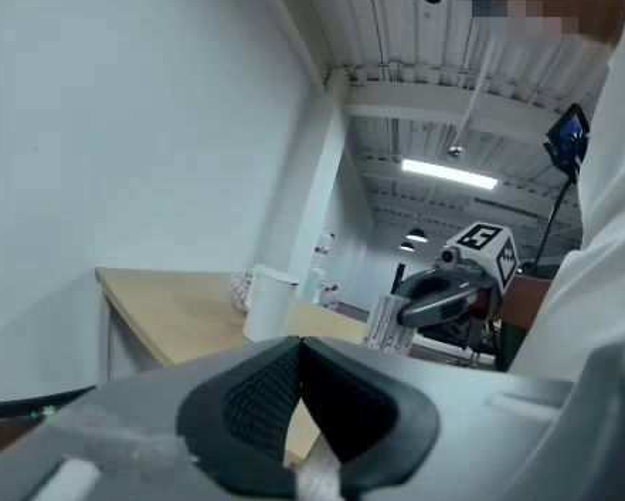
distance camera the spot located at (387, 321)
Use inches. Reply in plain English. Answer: Depth: 9.8 in.
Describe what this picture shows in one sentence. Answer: A gripper's dark fingertips are in front of a light wooden table with a white container on it, while another gripper device with black-and-white markers is at the right in a large white room.
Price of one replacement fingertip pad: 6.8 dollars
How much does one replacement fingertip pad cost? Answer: One replacement fingertip pad costs 6.8 dollars.
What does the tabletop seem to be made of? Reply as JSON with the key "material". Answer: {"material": "wood"}
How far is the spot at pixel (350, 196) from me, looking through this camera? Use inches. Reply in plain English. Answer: About 138.9 in from the camera.
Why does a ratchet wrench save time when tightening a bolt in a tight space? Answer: It turns the bolt in one direction and swings back freely, so you don't have to lift it off and reposition it after each turn.
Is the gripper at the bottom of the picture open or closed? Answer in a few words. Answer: Closed or nearly closed
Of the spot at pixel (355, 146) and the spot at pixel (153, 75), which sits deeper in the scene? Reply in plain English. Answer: The spot at pixel (355, 146) is further away.
